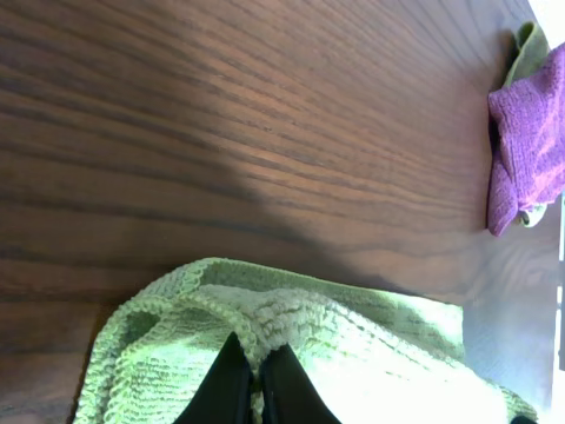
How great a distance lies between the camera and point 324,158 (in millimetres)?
179

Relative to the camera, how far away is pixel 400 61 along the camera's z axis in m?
0.234

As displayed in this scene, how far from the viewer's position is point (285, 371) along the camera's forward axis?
0.227 ft

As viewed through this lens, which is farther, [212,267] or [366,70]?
[366,70]

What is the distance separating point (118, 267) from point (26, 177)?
0.112 ft

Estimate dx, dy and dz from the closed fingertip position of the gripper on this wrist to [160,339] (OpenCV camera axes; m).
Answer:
(-0.025, 0.002, 0.010)

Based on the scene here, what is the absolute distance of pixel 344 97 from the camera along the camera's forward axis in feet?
0.621

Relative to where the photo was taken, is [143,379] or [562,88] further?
[562,88]

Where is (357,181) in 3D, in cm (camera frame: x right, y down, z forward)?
(3.8, -1.5, 20.1)

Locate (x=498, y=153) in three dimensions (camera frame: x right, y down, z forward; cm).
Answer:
(20.7, -5.6, 38.4)

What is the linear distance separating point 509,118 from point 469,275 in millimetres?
146

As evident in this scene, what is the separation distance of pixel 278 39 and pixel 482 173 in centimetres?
28.4

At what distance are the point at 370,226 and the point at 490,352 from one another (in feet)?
0.949

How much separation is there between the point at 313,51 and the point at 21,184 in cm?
13.0

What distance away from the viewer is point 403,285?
24.6 cm

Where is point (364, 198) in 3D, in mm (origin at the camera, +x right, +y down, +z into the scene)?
(43, -7, 207)

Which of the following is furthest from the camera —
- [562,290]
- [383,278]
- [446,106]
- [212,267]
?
[562,290]

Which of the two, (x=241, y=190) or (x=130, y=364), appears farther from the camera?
(x=241, y=190)

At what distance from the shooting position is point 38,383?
3.55 inches

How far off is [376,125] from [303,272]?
0.096 m

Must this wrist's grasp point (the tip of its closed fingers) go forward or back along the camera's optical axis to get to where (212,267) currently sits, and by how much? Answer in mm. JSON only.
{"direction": "forward", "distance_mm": 32}

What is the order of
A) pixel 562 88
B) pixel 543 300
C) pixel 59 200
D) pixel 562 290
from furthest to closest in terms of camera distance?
pixel 562 290, pixel 543 300, pixel 562 88, pixel 59 200

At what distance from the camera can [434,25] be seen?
0.892 feet

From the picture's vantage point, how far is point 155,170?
11.4 cm

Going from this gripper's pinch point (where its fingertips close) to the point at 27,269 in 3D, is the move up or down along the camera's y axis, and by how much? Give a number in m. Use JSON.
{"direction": "up", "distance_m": 0.020}

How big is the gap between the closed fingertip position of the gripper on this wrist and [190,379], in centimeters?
3.5

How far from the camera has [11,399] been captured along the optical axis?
0.281ft
